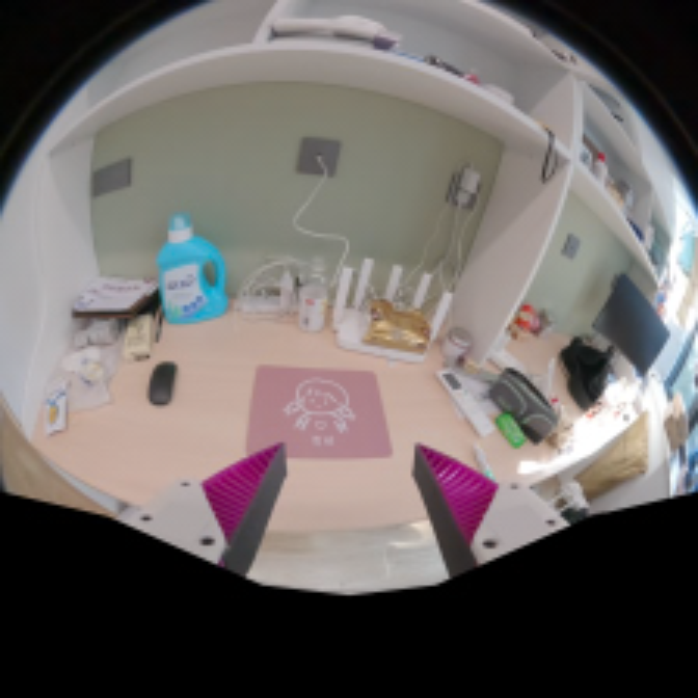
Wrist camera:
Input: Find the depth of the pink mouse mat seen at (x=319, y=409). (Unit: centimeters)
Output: 51.3 centimeters from the camera.
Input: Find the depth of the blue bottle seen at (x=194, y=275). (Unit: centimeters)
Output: 54.2 centimeters from the camera.
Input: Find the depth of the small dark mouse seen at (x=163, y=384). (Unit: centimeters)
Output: 44.4 centimeters from the camera.
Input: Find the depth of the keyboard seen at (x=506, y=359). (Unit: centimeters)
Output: 72.9 centimeters from the camera.
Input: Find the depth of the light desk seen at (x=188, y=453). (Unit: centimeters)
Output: 38.3 centimeters from the camera.
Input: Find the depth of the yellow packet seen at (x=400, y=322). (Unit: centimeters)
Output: 62.2 centimeters from the camera.
